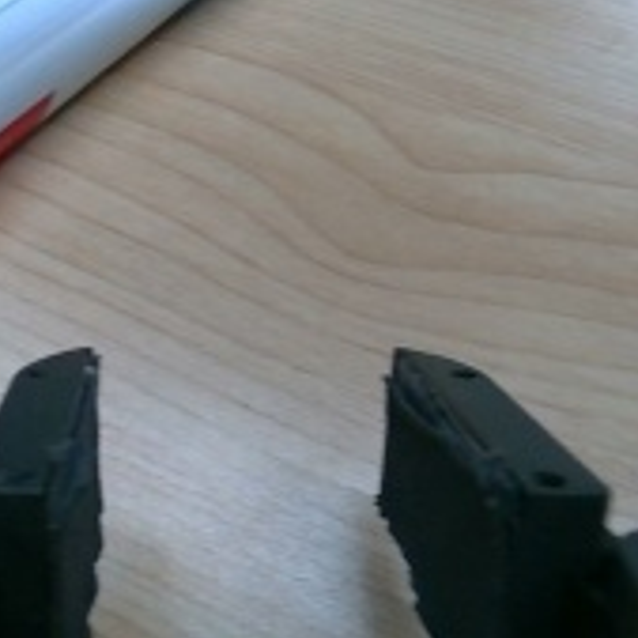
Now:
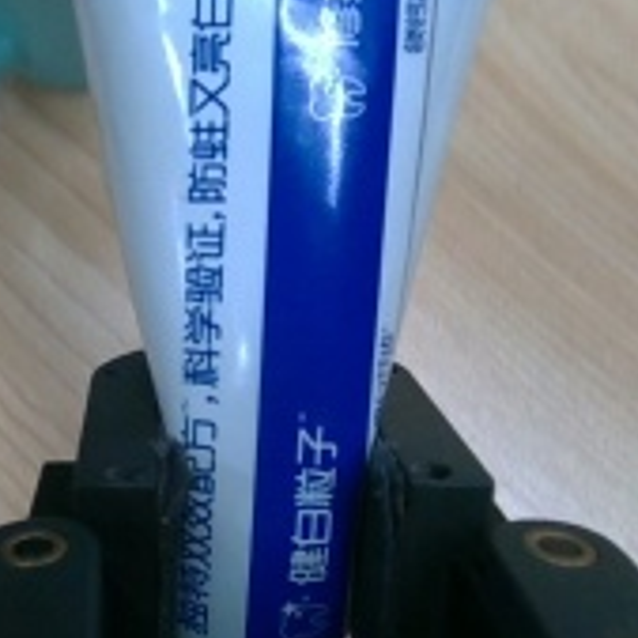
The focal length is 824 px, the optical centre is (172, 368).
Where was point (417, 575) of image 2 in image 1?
on the gripper
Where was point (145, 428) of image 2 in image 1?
on the gripper
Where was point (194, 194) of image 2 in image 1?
moved
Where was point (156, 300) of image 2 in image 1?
moved
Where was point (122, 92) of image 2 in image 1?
moved
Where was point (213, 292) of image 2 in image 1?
moved
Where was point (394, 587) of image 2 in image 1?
on the gripper
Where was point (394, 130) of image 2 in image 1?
moved
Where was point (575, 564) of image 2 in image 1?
on the gripper
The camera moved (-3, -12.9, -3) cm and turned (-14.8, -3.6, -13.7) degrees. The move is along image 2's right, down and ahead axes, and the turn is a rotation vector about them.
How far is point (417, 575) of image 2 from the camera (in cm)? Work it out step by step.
In image 1: it moves with the camera, so can't triangulate
Estimated depth ~ 7.5 cm
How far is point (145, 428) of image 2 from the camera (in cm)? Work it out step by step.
In image 1: it moves with the camera, so can't triangulate
Estimated depth ~ 8.5 cm
